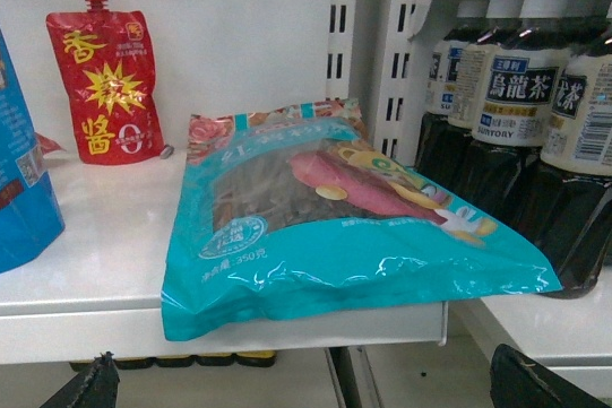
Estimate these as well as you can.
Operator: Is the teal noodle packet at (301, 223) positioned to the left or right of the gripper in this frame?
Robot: right
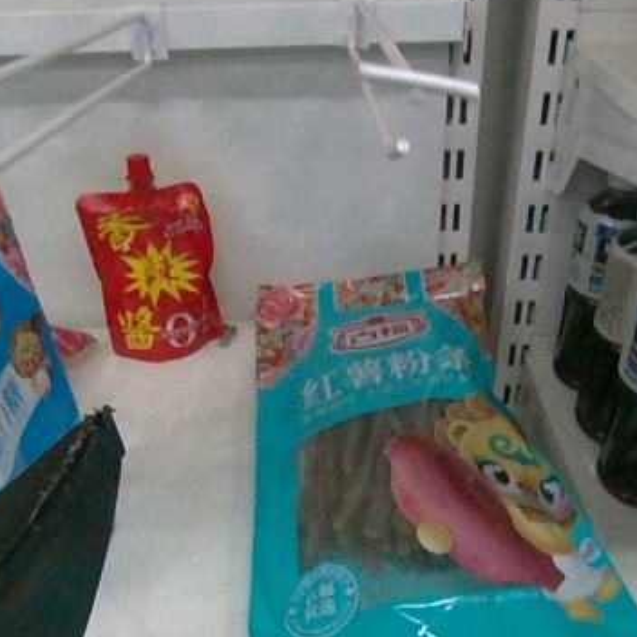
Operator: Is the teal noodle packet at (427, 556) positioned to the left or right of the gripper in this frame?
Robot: right
